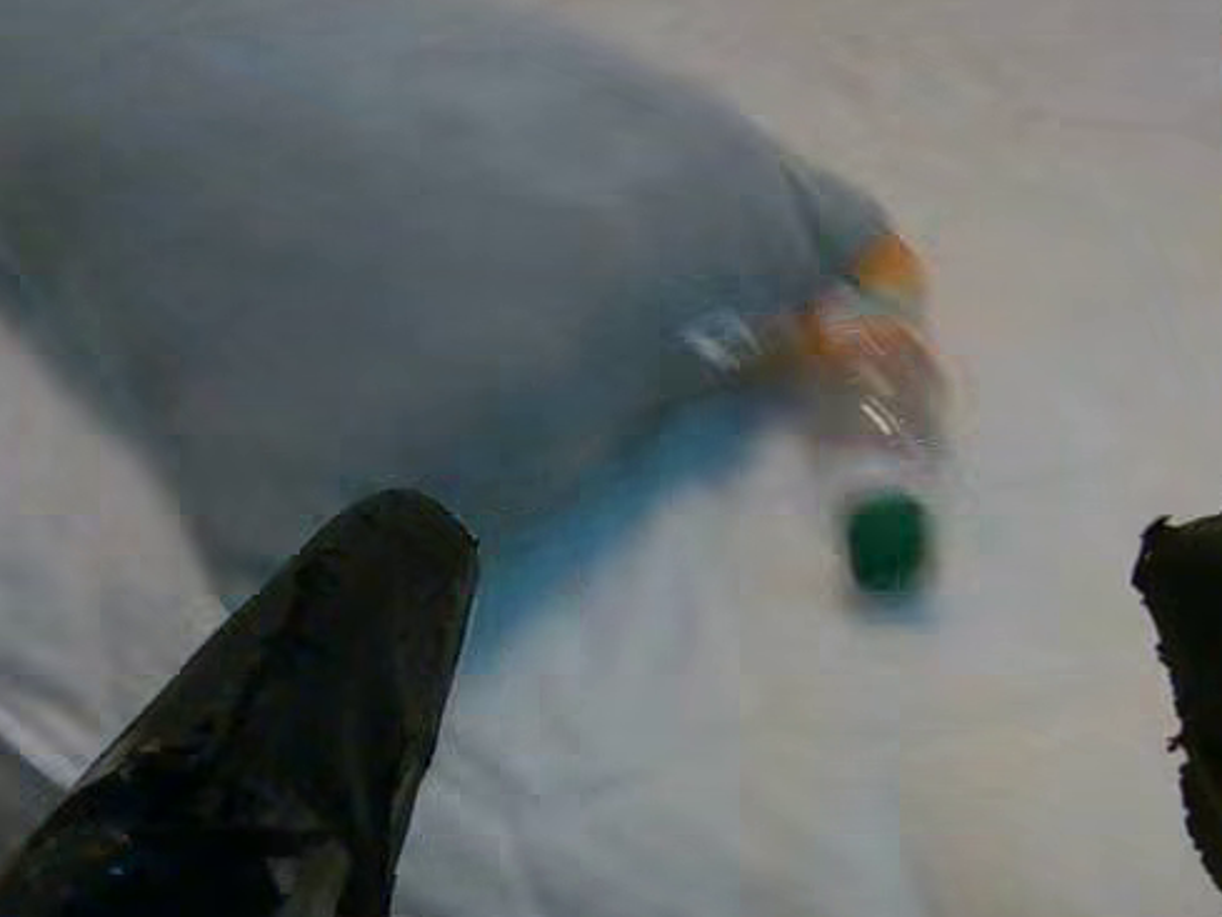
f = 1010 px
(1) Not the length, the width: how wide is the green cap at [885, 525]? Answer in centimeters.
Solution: roughly 2.6 cm
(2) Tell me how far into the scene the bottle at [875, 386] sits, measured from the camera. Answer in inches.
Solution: roughly 15.5 in
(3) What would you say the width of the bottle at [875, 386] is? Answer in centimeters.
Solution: roughly 5.2 cm
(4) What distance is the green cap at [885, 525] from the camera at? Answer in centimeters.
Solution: roughly 33.2 cm
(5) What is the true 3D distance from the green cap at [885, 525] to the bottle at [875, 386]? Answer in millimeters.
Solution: roughly 79 mm
